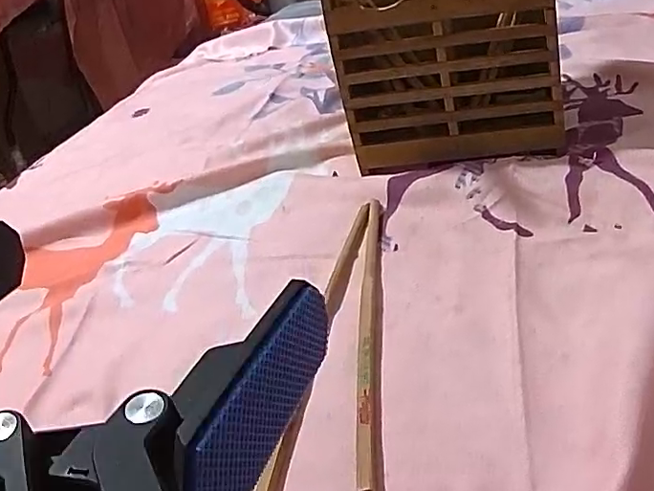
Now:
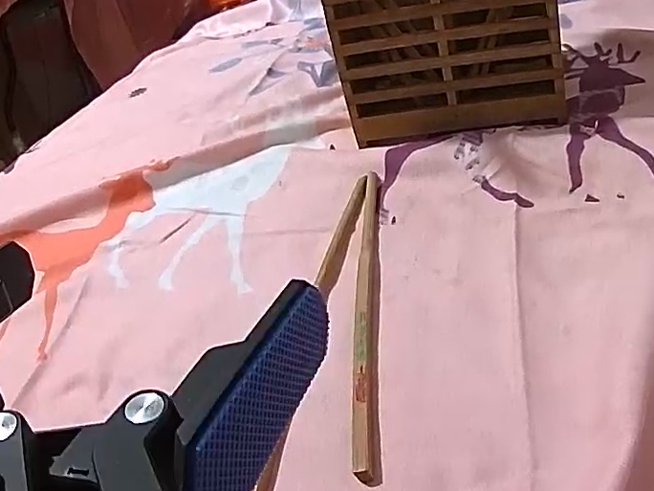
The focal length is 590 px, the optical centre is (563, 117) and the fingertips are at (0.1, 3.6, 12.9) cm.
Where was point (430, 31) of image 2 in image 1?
[433, 62]
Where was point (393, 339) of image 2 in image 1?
[395, 364]
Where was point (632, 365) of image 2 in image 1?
[628, 390]
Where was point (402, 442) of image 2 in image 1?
[404, 463]
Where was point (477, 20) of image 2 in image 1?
[479, 52]
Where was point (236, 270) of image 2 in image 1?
[241, 293]
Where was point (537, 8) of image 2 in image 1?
[538, 41]
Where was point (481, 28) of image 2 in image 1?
[483, 60]
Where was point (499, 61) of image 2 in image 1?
[500, 93]
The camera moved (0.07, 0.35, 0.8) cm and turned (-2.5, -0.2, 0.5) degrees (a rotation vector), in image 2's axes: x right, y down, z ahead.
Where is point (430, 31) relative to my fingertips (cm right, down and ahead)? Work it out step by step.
Same point in image 1: (433, 62)
Lens distortion: small
Corrected for the turn = (433, 62) rotated by (2.5, 0.2, -0.5) degrees = (434, 37)
Disparity in y = 37 - 31 = 6 px, too small to triangulate
Depth ≈ 35.5 cm
Right of the camera ≈ -8.2 cm
Down from the camera ≈ -5.3 cm
Offset = (right, down, depth) - fingertips = (-8.2, -5.3, 35.5) - (0.1, 3.6, 12.9) = (-8.3, -8.9, 22.6) cm
Between the fingers? no
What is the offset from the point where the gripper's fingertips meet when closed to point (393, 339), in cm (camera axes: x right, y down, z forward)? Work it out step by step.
Same point in image 1: (395, 364)
Lens distortion: too large to triangulate
Depth ≈ 22.6 cm
Right of the camera ≈ -7.1 cm
Down from the camera ≈ 9.2 cm
Offset = (right, down, depth) - fingertips = (-7.1, 9.2, 22.6) - (0.1, 3.6, 12.9) = (-7.2, 5.6, 9.7) cm
Between the fingers? no
